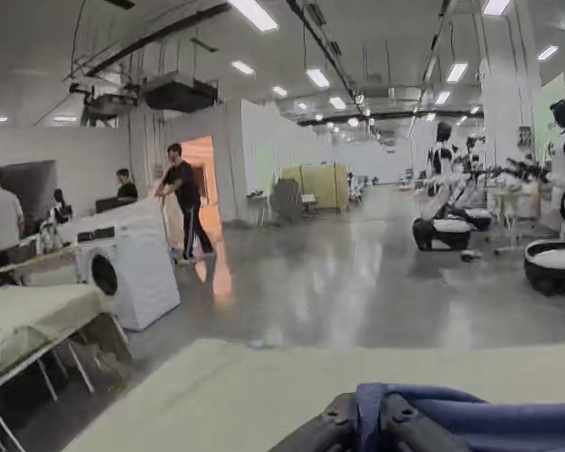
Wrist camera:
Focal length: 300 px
**Question:** Work out which of the spot at (422,243) and the spot at (255,322) is closer to the camera.
**Answer:** the spot at (255,322)

**Question:** From where the camera stands, is the spot at (308,288) or the spot at (320,248) closer?
**Answer:** the spot at (308,288)

**Question:** Please report the distance between the lens and the spot at (412,14).
**Answer:** approx. 18.3ft

**Question:** Taking depth into account, what's the distance between the spot at (308,288) and the spot at (412,14)?
**Answer:** approx. 22.4ft

**Question:** Depth reading at the spot at (326,266)?
**Answer:** approx. 11.2ft

